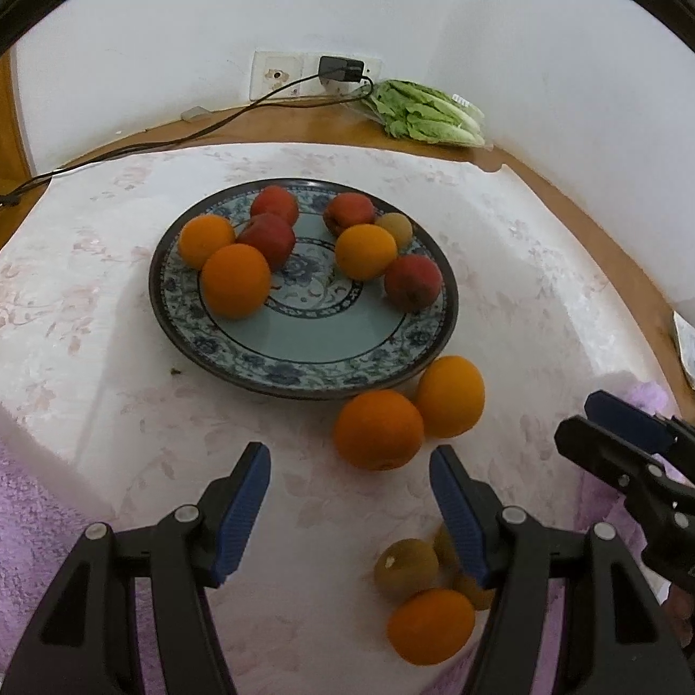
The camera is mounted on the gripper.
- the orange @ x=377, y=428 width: 3.5 cm
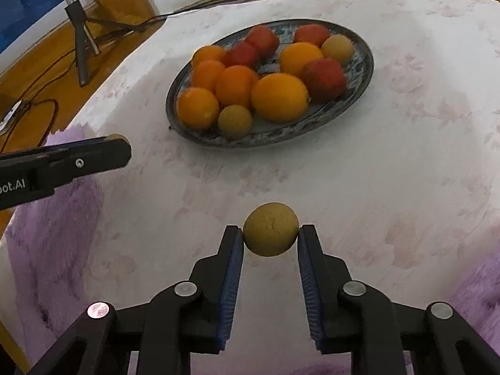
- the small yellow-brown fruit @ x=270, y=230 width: 2.5 cm
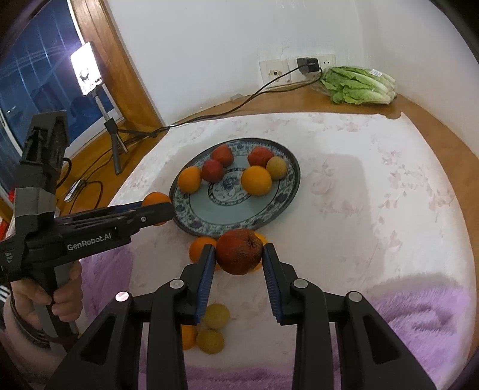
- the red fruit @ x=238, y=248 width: 3.0 cm
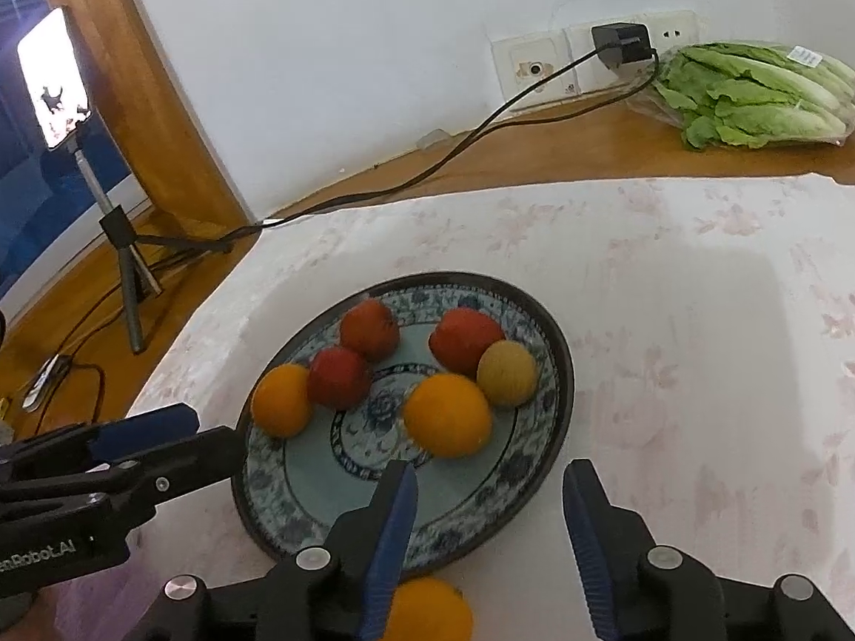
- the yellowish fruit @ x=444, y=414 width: 3.5 cm
